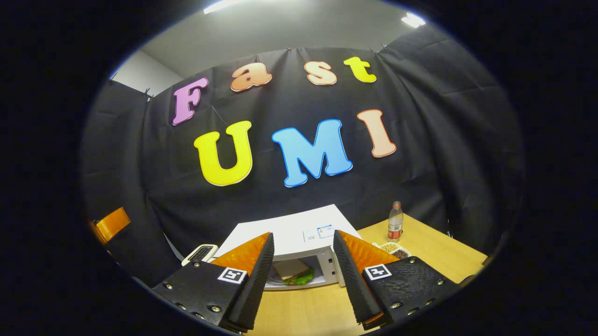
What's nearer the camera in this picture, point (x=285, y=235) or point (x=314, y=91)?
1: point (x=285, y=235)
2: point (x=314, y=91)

1

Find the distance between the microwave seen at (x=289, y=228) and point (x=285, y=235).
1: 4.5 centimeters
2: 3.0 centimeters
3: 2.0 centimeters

1

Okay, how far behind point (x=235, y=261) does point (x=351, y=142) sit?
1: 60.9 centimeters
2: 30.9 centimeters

1

